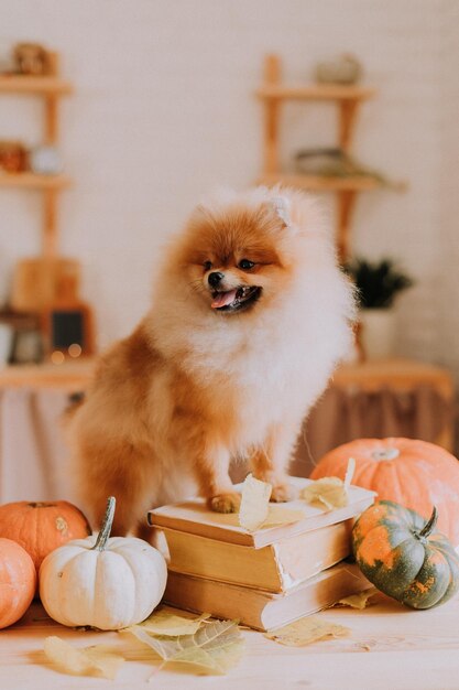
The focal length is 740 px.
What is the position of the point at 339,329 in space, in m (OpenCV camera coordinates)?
(0.17, -0.02, 1.13)

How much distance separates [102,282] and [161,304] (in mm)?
2724

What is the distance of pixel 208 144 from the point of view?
3764 millimetres

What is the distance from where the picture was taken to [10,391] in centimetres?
301

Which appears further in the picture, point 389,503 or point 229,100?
point 229,100

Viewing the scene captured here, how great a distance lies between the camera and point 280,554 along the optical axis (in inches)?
36.4

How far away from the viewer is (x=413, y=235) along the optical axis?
155 inches

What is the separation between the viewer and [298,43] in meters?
3.76

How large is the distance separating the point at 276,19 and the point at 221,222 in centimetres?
301

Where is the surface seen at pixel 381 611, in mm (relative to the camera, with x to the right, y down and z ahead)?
(202, 353, 988)

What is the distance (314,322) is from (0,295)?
286 centimetres

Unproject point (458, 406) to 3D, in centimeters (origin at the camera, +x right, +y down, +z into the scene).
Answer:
(112, 30, 364)

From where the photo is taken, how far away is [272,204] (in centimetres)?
109

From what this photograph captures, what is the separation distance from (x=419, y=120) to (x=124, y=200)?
1587 millimetres

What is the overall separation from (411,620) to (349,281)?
0.51 m

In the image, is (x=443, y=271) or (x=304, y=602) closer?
(x=304, y=602)

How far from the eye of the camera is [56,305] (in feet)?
11.4

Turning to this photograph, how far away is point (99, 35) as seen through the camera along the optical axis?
12.0 feet

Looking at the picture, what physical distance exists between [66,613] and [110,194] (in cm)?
305

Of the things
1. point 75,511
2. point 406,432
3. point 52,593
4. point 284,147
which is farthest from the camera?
point 284,147

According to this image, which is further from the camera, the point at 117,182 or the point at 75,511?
the point at 117,182

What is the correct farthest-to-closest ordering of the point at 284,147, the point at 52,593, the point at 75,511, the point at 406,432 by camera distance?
the point at 284,147, the point at 406,432, the point at 75,511, the point at 52,593

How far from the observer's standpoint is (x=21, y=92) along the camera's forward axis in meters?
3.63
